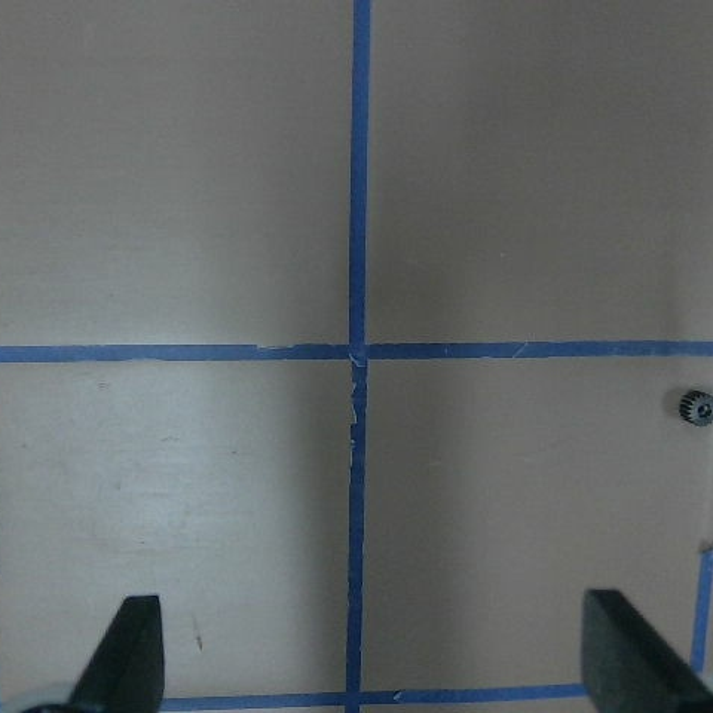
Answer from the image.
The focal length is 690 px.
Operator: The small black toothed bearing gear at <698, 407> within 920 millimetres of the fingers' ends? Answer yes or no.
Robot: Yes.
